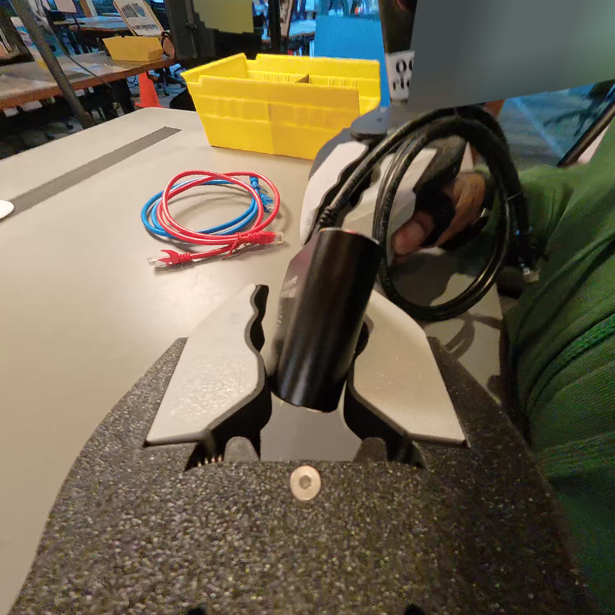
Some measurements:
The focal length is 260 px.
**What's the depth of the green sleeve at pixel x=565, y=332 in this frame (cm)?**
14.7

**From this vantage point, how far off is the yellow bin at pixel x=282, y=110 (cm)?**
39.3

**Does the surface at x=199, y=179 or the black switch at pixel x=323, y=319 sit farther from the camera?**
surface at x=199, y=179

**What's the depth of the black coil at pixel x=499, y=266 in this frame (cm)?**
14.9

